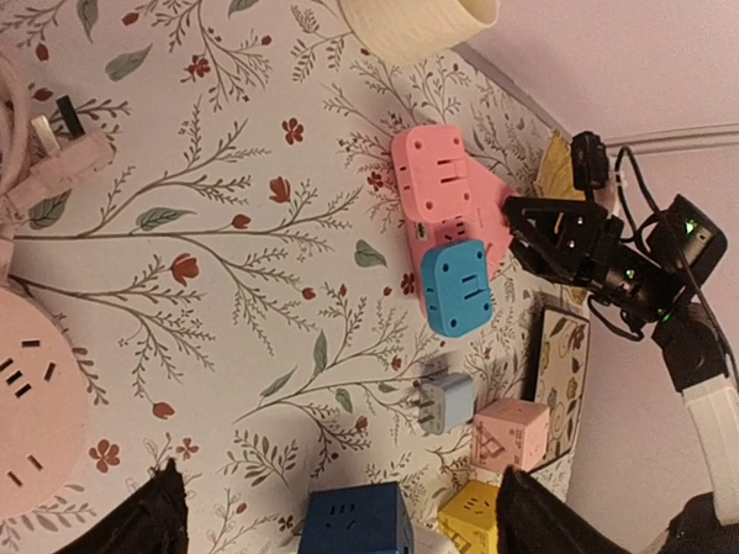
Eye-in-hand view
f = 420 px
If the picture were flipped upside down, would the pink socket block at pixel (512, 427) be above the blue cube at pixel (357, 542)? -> no
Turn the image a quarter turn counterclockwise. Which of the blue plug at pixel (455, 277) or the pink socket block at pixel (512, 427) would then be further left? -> the blue plug
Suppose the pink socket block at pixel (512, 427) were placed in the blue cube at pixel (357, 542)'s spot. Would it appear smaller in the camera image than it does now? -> no
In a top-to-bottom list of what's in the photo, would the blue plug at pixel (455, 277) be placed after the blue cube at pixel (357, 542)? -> no
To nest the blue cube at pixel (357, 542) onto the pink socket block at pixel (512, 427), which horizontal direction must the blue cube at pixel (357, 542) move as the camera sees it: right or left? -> right
